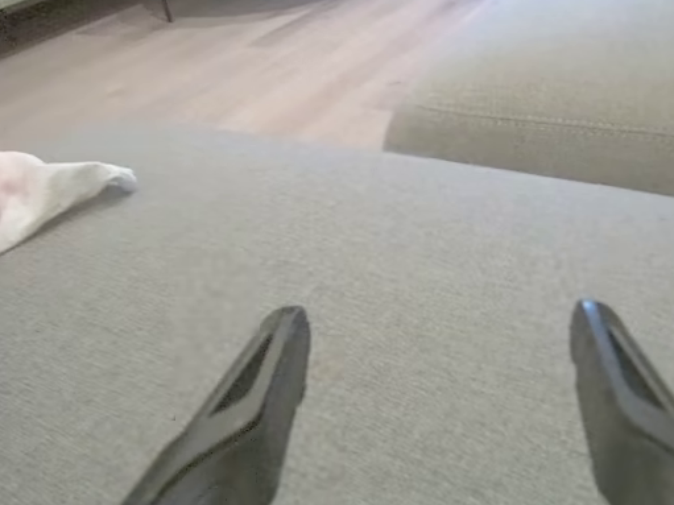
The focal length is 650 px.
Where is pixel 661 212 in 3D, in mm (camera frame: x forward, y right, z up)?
(326, 172, 21)

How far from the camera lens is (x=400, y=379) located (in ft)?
0.814

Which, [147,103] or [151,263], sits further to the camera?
[147,103]

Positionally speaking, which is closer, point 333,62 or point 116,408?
point 116,408

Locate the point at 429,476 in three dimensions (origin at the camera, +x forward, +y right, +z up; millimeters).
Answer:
(209, 30, -74)

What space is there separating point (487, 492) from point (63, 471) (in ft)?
0.507

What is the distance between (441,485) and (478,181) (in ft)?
0.725

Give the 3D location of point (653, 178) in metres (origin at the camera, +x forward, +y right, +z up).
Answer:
(0.477, 0.244, 0.058)

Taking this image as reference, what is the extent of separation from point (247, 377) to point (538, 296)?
202 millimetres

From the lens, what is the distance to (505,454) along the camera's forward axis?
0.210m

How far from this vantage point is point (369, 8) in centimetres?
207.8

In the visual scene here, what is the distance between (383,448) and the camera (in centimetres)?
22.2

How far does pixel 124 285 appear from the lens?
0.343 metres

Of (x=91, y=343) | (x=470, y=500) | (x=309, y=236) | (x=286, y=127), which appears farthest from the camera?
(x=286, y=127)

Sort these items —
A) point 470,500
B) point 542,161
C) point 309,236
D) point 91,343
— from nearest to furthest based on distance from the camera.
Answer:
point 470,500 → point 91,343 → point 309,236 → point 542,161

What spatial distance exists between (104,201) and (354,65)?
4.382 ft

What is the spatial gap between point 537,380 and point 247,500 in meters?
0.173

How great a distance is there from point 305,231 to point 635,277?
0.170m

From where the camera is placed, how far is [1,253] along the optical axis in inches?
15.76

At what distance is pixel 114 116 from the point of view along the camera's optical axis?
5.376 feet

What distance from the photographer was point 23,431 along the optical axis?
0.889 ft

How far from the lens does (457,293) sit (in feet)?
0.937

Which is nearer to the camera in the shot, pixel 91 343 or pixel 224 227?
pixel 91 343
